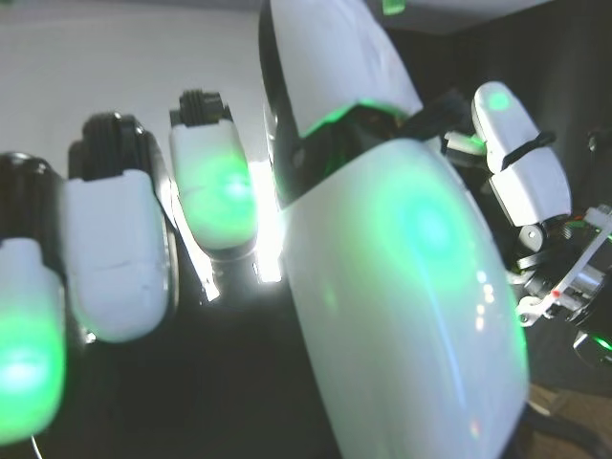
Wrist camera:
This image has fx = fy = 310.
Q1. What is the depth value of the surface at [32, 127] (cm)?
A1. 26.2 centimeters

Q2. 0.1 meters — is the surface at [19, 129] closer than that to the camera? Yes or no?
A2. no

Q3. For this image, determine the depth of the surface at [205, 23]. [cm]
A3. 32.8 centimeters

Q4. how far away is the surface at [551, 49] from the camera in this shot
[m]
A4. 0.521 meters

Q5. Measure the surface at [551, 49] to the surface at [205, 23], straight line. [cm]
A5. 60.3 centimeters

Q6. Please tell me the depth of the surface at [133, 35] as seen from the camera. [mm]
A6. 291 millimeters

